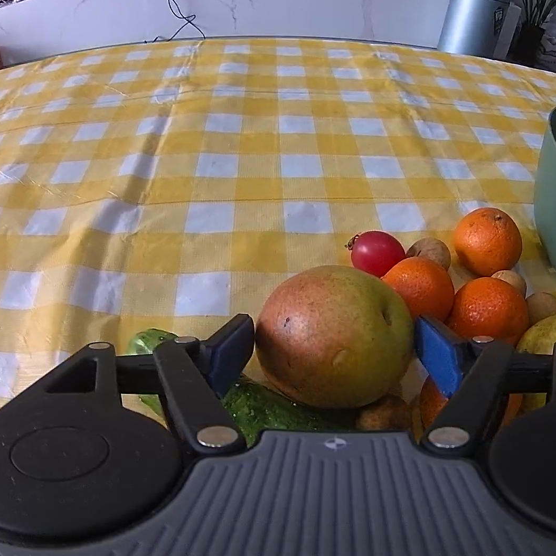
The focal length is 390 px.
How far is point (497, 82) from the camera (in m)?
0.470
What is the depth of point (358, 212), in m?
0.263
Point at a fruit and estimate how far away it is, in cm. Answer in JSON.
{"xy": [333, 332], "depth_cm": 13.4}
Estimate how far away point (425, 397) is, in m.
0.154
